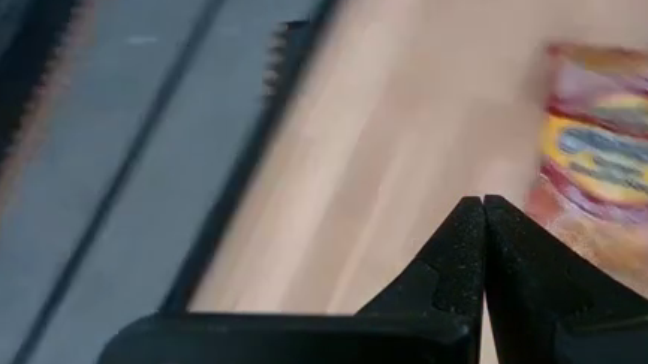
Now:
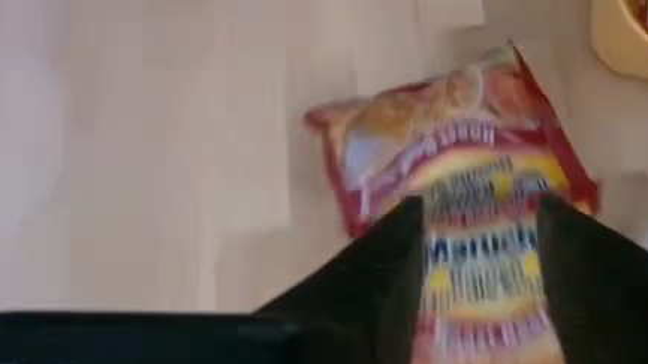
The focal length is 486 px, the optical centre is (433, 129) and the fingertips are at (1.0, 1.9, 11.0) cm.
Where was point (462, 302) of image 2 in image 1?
[593, 177]
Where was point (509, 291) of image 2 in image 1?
[629, 185]
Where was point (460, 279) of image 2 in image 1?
[600, 163]
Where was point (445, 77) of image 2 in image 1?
out of view
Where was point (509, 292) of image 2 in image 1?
[629, 186]
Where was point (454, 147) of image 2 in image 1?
[638, 93]
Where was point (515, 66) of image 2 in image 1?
out of view
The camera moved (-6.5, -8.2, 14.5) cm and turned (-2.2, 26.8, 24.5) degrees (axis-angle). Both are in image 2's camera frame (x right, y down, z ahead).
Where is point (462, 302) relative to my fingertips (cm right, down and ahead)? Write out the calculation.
Same point in image 1: (593, 177)
Lens distortion: small
Without the rotation = (593, 177) rotated by (2.2, -26.8, -24.5) degrees = (368, 137)
Parallax in y = 137 − 302 = -165 px
Pixels from centre = 137 − 129 = 8 px
Depth = (focal length × move down − pixels from centre × move ahead) / parallax = (486 × (-8.2) − 8 × 14.5) / (-165) = (-3985.2 − 116) / (-165) = -4101.2 / (-165) = 24.9 cm
Right of the camera = (x − centre x) × depth / focal length = (462 − 433) × 24.9 / 486 = 1.5 cm
Down from the camera = (y − centre y) × depth / focal length = (302 − 129) × 24.9 / 486 = 8.9 cm
From the fingertips = (right, down, depth) − fingertips = (1.5, 8.9, 24.9) − (1.0, 1.9, 11.0) = (0.5, 7.0, 13.9) cm
Between the fingers? no
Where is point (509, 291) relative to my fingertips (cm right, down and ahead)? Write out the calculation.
Same point in image 1: (629, 185)
Lens distortion: small
Without the rotation = (629, 185) rotated by (2.2, -26.8, -24.5) degrees = (399, 130)
Parallax in y = 130 − 291 = -161 px
Pixels from centre = 130 − 129 = 1 px
Depth = (focal length × move down − pixels from centre × move ahead) / parallax = (486 × (-8.2) − 1 × 14.5) / (-161) = (-3985.2 − 14.5) / (-161) = -3999.7 / (-161) = 24.8 cm
Right of the camera = (x − centre x) × depth / focal length = (509 − 433) × 24.8 / 486 = 3.9 cm
Down from the camera = (y − centre y) × depth / focal length = (291 − 129) × 24.8 / 486 = 8.3 cm
From the fingertips = (right, down, depth) − fingertips = (3.9, 8.3, 24.8) − (1.0, 1.9, 11.0) = (2.9, 6.4, 13.8) cm
Between the fingers? no
